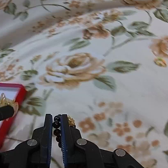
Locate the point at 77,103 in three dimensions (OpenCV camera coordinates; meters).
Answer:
(-0.012, 0.035, 0.234)

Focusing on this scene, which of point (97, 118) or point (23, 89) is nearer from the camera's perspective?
point (97, 118)

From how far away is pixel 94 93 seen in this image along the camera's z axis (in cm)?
23.8

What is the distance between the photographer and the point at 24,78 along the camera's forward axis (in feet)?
1.051

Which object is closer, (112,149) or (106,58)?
(112,149)

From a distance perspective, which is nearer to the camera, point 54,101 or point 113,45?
point 54,101

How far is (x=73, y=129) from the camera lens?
0.323 feet

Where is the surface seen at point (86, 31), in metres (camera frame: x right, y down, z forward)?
(0.012, -0.166, 0.382)

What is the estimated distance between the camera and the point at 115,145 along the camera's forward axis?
0.557 ft

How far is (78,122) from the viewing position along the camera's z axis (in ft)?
0.688

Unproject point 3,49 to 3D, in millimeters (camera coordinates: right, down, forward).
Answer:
(-341, -154, 450)

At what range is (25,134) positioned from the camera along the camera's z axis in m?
0.214

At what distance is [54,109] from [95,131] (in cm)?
9.3

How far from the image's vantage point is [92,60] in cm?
29.6

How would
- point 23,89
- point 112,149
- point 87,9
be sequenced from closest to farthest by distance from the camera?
point 112,149
point 23,89
point 87,9

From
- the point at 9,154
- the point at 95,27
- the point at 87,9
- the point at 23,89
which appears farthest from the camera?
the point at 87,9

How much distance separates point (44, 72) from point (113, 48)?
0.615 feet

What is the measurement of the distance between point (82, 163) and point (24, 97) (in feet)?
0.860

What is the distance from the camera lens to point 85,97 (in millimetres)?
237

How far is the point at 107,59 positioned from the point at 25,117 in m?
0.224

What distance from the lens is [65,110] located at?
0.230m

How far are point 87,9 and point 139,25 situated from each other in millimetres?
200

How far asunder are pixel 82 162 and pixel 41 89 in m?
0.241
